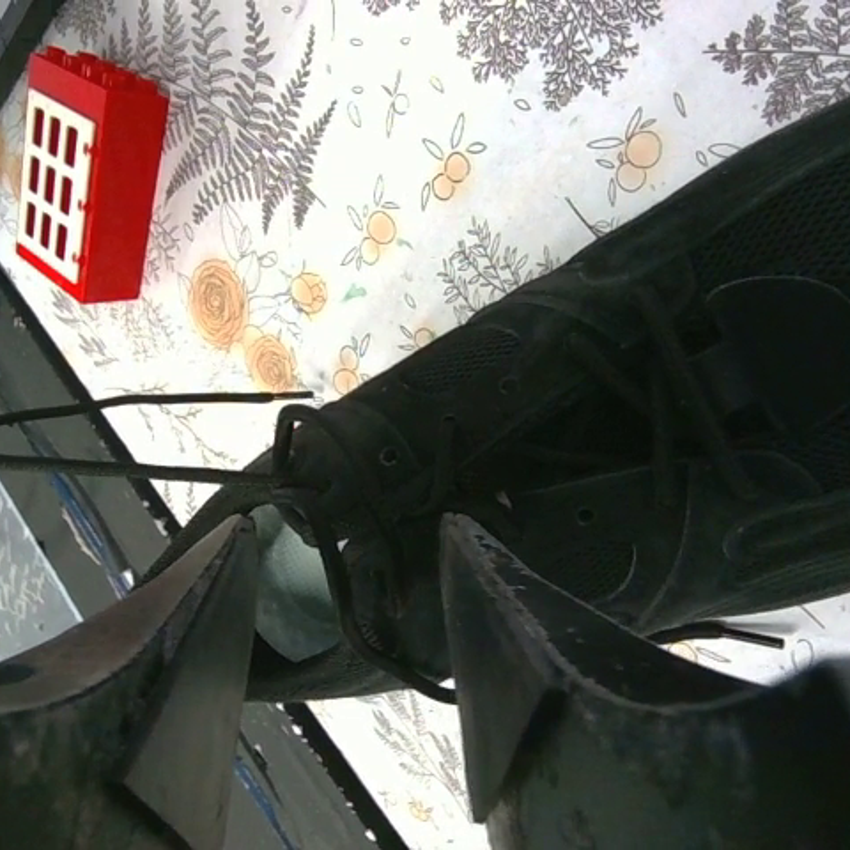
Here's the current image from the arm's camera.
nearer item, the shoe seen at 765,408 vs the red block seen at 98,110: The shoe
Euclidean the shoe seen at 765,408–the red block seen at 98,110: 11.3 inches
